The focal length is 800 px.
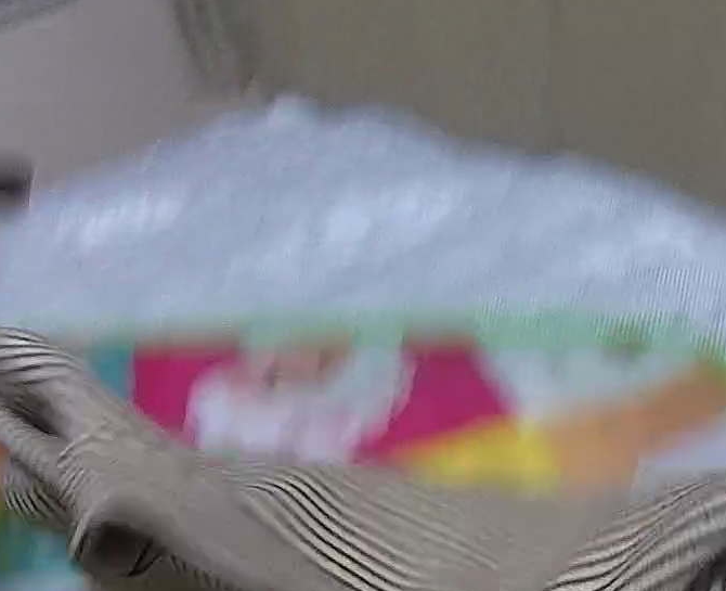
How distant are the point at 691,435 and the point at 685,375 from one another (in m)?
0.041

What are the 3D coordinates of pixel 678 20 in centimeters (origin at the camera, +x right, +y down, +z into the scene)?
(19.8, -19.0, 48.7)

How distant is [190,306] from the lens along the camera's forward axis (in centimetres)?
53.2

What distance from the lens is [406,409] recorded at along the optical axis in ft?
1.236

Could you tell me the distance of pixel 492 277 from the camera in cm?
48.9

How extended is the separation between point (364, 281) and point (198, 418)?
0.502 feet

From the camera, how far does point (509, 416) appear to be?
35.5 centimetres

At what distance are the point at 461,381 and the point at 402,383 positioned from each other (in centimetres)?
2.9

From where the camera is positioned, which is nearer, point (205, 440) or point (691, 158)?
point (205, 440)

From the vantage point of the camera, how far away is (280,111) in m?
0.912

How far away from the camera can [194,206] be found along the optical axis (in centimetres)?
69.9

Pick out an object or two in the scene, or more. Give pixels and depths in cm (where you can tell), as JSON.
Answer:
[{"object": "striped garment", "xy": [720, 563]}, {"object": "mat", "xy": [557, 433], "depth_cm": 34.0}]

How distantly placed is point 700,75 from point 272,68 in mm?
581

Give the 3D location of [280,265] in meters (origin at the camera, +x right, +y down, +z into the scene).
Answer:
(-0.057, -0.022, 0.562)

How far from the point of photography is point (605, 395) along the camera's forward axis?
0.354m

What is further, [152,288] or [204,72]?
[204,72]

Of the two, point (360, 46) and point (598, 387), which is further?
point (360, 46)

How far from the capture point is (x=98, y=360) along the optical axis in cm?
48.9
